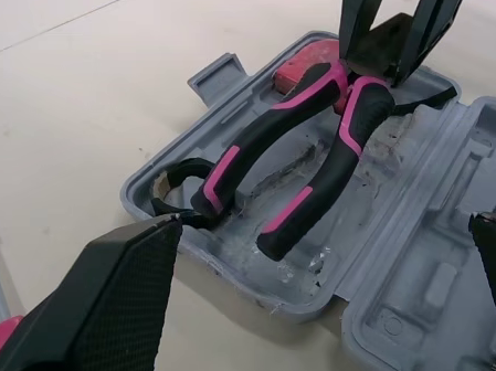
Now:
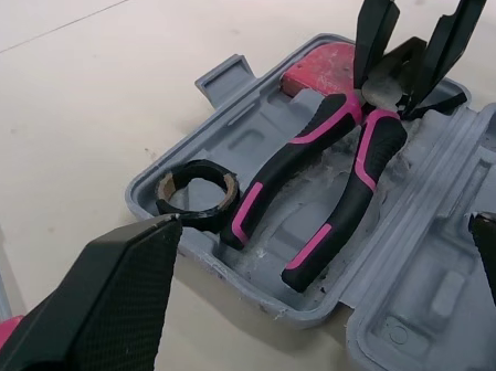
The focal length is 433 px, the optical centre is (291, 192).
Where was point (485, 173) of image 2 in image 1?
[476, 166]
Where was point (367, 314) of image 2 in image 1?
[361, 306]
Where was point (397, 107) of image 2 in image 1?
moved
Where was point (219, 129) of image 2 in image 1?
[212, 127]
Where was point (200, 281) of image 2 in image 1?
[197, 277]
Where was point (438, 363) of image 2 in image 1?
[432, 353]
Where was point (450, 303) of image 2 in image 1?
[443, 293]
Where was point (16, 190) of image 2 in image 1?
[10, 192]
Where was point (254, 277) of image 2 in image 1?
[250, 273]
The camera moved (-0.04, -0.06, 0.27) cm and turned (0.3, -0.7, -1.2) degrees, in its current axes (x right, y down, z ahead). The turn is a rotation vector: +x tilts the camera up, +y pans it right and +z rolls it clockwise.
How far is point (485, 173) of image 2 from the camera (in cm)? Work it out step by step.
Same point in image 1: (476, 166)
Lens distortion: small
With the camera's turn undone = (476, 166) rotated by (-0.3, 0.7, 1.2) degrees = (483, 172)
Shift in x = 483 - 485 = -2 px, too small to triangulate
Estimated depth ≈ 23.7 cm
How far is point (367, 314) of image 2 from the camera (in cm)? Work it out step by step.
Same point in image 1: (361, 306)
Lens distortion: small
With the camera's turn undone = (361, 306) rotated by (-0.3, 0.7, 1.2) degrees = (364, 310)
Shift in y = 310 - 314 = -4 px, too small to triangulate
Estimated depth ≈ 17.7 cm
